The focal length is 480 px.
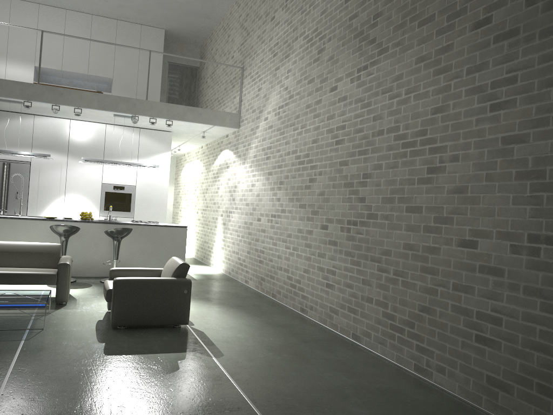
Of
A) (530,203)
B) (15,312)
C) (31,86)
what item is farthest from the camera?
(31,86)

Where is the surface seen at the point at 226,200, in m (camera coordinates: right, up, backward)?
(-1.09, 0.16, -10.31)

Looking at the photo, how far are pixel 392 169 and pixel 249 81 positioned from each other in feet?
17.4

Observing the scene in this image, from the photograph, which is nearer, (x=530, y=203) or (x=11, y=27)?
(x=530, y=203)

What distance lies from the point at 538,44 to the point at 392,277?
236 centimetres

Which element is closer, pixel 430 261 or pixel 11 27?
pixel 430 261

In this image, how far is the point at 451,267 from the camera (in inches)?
154

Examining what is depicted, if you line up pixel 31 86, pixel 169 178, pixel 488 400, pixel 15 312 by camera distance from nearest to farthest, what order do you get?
pixel 488 400 < pixel 15 312 < pixel 31 86 < pixel 169 178

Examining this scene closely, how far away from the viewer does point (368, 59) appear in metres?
5.34

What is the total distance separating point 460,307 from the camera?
12.5ft

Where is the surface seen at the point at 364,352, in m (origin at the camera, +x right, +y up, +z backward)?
(0.89, -1.46, -4.85)

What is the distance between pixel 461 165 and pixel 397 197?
2.84 ft

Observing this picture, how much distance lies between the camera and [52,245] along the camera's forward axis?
6630 mm

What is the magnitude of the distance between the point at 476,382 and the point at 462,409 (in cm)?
24

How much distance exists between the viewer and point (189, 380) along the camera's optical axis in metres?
3.73

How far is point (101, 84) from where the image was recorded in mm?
12881

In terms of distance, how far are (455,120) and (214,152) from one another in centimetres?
816

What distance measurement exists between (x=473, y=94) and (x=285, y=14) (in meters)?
4.77

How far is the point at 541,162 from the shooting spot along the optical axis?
3.21m

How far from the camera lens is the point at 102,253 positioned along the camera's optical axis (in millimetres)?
8412

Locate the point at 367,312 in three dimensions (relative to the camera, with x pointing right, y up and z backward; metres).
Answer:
(0.95, -1.10, -5.01)

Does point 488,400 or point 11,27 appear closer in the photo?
point 488,400

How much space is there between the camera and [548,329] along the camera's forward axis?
3083mm
